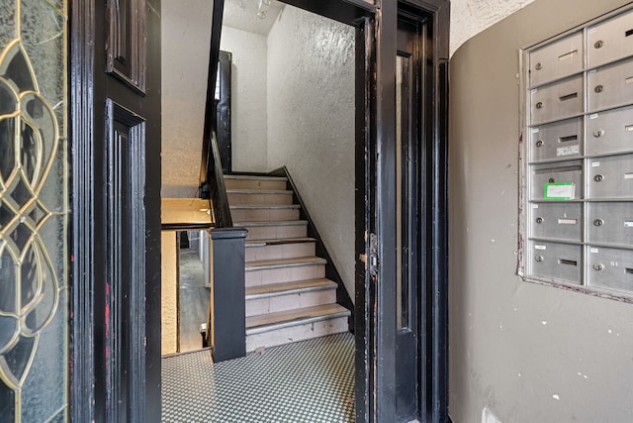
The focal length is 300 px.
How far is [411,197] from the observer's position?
1.29 metres

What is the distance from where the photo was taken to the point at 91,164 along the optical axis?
52 cm

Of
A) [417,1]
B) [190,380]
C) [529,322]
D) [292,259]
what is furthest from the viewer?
[292,259]

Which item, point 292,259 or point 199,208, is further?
point 199,208

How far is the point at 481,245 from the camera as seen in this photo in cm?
109

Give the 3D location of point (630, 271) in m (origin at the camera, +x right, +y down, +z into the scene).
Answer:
(0.75, 0.14, 0.72)

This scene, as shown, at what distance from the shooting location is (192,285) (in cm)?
438

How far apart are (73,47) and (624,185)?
1.16 m

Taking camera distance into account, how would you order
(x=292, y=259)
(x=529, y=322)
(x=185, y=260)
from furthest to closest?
(x=185, y=260) → (x=292, y=259) → (x=529, y=322)

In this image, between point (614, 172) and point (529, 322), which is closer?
point (614, 172)

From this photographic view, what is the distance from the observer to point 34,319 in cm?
44

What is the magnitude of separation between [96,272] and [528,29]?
4.18ft

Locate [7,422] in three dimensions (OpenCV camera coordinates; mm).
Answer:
(-398, 271, 391)

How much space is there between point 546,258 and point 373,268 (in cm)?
51

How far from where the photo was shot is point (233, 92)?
13.7 feet

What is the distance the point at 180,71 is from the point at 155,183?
2.32m

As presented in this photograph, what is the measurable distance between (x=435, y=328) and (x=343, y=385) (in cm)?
68

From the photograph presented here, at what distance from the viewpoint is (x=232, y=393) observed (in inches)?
61.1

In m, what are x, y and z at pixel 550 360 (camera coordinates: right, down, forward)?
(0.67, 0.43, 0.87)

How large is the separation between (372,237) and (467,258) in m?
0.38

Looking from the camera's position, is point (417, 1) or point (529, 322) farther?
point (417, 1)

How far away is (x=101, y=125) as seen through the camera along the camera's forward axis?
0.54 metres

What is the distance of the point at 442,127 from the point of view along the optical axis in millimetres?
1260
